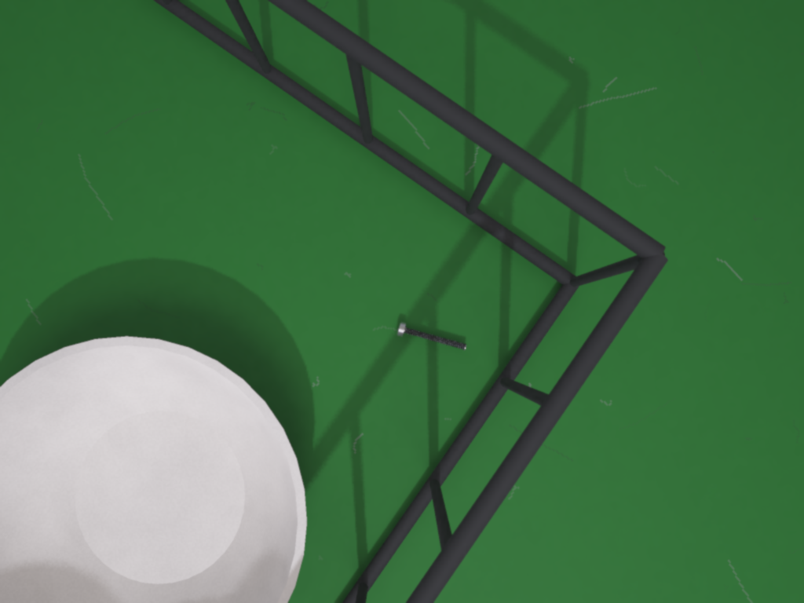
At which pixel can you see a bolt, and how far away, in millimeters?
(429, 337), 242 millimeters

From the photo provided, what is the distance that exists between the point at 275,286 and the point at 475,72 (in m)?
0.118

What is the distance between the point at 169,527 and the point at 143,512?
1.2 cm

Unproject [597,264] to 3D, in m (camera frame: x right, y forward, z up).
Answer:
(0.077, 0.247, 0.015)

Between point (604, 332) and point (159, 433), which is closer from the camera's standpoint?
point (604, 332)

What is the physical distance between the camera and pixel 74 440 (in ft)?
0.773

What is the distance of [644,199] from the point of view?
0.248 metres

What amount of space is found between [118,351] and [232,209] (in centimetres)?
7.1

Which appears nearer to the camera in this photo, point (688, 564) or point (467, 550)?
point (467, 550)

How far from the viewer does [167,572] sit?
237 mm

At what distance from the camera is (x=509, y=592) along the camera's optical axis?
9.44 inches

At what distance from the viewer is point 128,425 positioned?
24.0 centimetres

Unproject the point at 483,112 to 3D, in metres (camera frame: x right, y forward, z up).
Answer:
(0.033, 0.251, 0.076)

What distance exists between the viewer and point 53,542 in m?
0.232

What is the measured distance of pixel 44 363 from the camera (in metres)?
0.209

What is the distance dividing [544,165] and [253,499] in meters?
0.162

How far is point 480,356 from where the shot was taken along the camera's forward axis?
245mm
